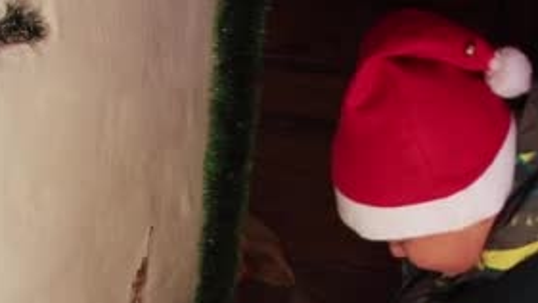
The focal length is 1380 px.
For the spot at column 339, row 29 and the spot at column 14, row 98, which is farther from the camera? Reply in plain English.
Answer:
That's the spot at column 339, row 29.
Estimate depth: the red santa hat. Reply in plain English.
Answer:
I'd say 1.51 m.
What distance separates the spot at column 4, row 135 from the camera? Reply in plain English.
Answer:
It's 1.42 m away.
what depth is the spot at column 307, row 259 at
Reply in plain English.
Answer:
The camera is 2.59 m from the spot at column 307, row 259.
